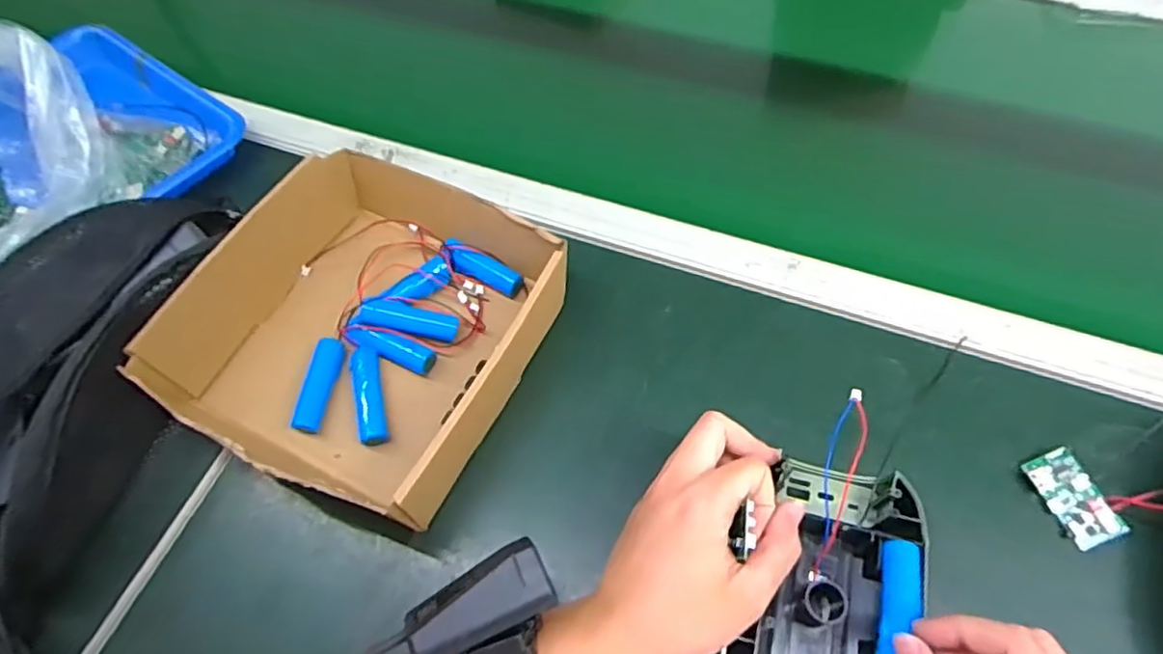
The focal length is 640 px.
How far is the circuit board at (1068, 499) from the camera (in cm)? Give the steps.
Edges: (1039, 455), (1107, 542)
Physical span ≈ 6.8 cm
Apparent span = √((1107 − 1039)² + (542 − 455)²) = 110 px
Distance from the camera = focal length × physical span ÷ apparent span = 640 × 6.8 ÷ 110 = 39.6 cm
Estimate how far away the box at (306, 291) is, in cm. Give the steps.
Edges: (220, 241), (503, 410)
Physical span ≈ 22.6 cm
Apparent span = √((503 − 220)² + (410 − 241)²) = 330 px
Distance from the camera = focal length × physical span ÷ apparent span = 640 × 22.6 ÷ 330 = 43.8 cm
